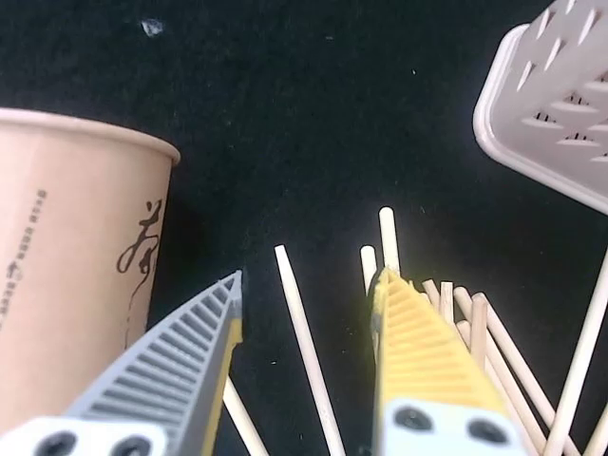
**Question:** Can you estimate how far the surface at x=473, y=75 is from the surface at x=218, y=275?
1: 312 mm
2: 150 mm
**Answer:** 2

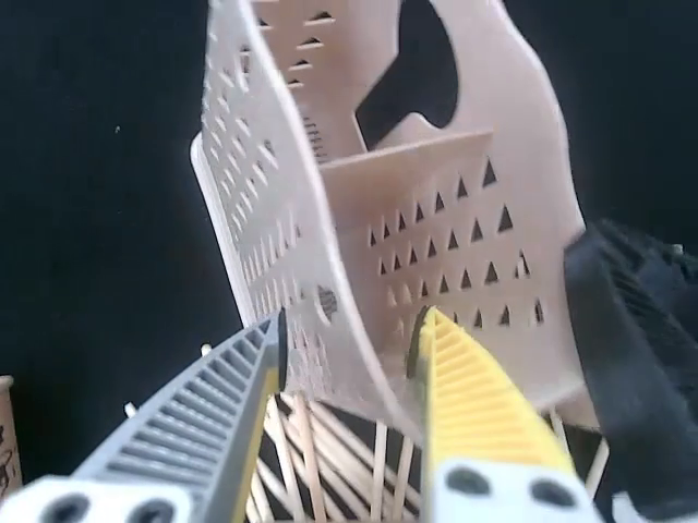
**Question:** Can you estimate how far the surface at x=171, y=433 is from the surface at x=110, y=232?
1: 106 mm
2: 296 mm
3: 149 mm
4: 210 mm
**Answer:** 4

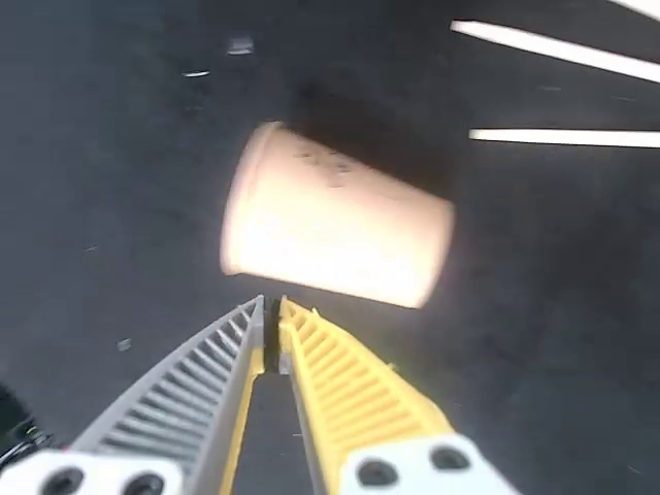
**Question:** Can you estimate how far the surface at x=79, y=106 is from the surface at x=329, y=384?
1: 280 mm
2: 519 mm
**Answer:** 1

